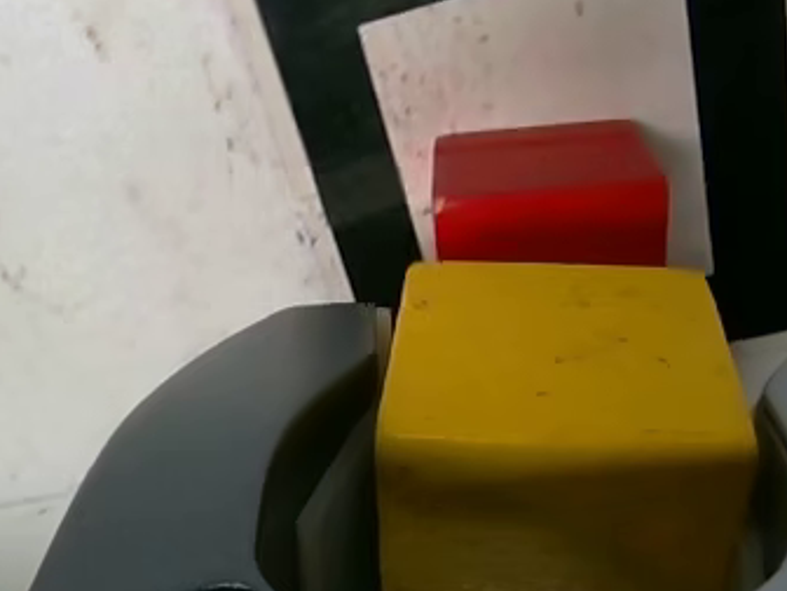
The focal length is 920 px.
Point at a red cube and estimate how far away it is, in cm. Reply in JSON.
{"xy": [563, 193], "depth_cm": 15.6}
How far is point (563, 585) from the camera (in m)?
0.105
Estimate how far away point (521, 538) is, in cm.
10.2
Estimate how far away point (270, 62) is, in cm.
18.3
